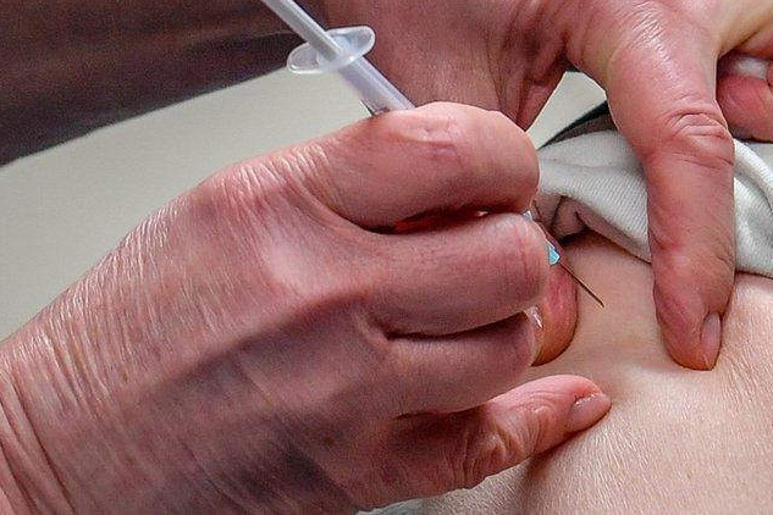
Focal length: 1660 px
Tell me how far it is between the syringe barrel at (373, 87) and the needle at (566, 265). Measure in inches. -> 3.9
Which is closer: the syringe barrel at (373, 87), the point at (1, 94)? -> syringe barrel at (373, 87)
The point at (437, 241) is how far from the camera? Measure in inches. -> 13.4
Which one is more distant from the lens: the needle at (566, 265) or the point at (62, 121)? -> point at (62, 121)
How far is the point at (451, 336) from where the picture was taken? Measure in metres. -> 0.350
